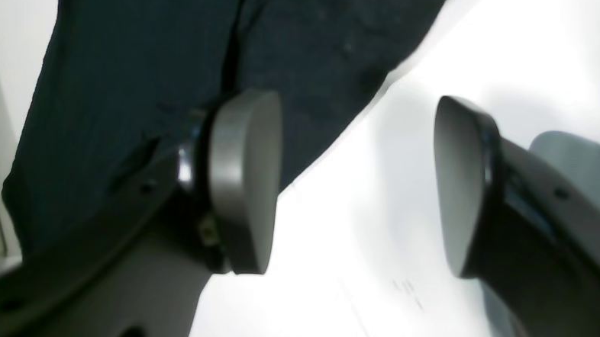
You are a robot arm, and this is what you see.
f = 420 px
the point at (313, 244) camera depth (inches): 8.9
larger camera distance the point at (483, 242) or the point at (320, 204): point at (320, 204)
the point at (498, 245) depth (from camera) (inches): 3.2
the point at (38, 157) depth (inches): 21.6
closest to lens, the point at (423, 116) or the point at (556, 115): point at (556, 115)
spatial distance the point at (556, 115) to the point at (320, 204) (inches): 4.8
